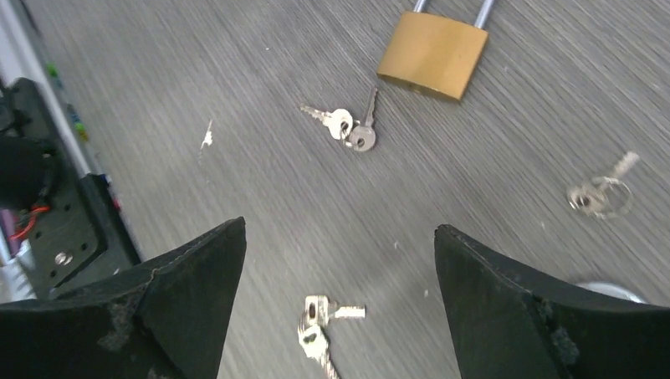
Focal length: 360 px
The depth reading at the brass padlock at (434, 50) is 8.6 inches.
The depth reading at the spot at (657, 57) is 7.6 inches.
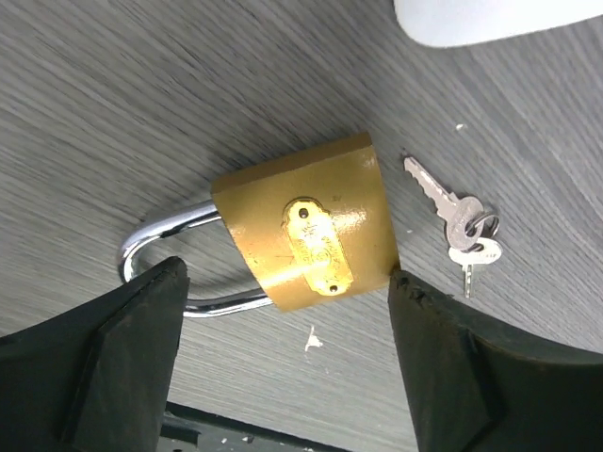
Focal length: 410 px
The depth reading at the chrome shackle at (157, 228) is 5.6 inches.
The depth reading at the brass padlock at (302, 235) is 5.0 inches.
